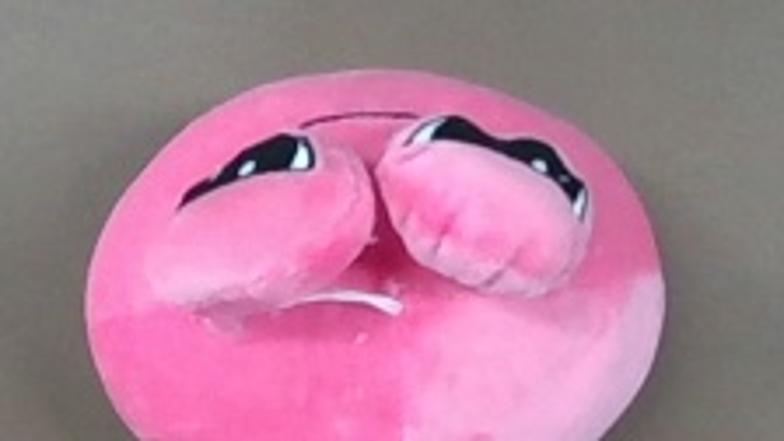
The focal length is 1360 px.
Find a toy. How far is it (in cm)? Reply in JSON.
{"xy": [372, 306], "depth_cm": 37.4}
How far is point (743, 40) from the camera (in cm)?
49.8
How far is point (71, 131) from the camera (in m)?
0.51
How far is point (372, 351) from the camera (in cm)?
38.4
